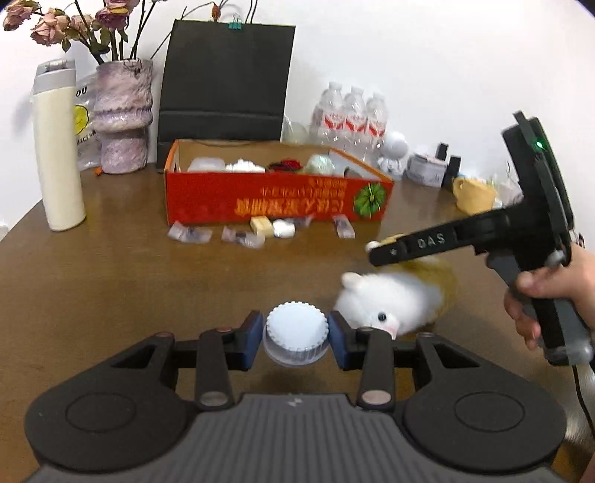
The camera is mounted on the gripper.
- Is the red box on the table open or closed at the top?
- The red box is open at the top.
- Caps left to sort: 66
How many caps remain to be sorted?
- There are 66 caps left to sort.
- closest to cam between the point @ column 396, row 152 and the plush toy @ column 391, row 301?
- Between the point @ column 396, row 152 and the plush toy @ column 391, row 301, the lens is nearest to the plush toy.
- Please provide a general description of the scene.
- A black gripper with blue-tipped fingers holds a white ribbed cap above a brown table. On the table are a red box, small wrapped items, a white plush toy, a tall white flask, a black bag, a vase of flowers and several water bottles. At the right, a hand grips a black device marked "DAS".
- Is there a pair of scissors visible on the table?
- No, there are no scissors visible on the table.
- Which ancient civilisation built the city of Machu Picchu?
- Machu Picchu was built by the Inca civilisation.
